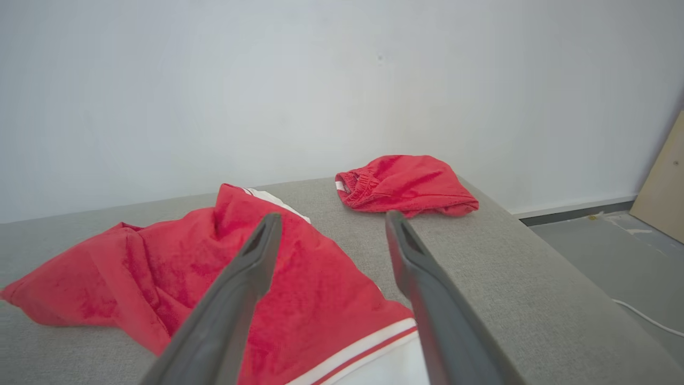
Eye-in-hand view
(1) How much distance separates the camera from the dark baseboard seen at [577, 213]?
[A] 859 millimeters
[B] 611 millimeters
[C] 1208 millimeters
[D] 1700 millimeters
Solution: [A] 859 millimeters
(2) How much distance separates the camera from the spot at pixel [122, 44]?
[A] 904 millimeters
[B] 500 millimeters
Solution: [B] 500 millimeters
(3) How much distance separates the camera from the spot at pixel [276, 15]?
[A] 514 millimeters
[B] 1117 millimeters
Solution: [A] 514 millimeters
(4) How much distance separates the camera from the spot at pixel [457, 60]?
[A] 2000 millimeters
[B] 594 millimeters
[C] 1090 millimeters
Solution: [B] 594 millimeters
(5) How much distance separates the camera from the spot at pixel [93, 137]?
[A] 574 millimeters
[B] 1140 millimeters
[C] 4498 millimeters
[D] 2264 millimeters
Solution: [A] 574 millimeters
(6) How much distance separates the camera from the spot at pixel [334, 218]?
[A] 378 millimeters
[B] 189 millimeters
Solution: [A] 378 millimeters
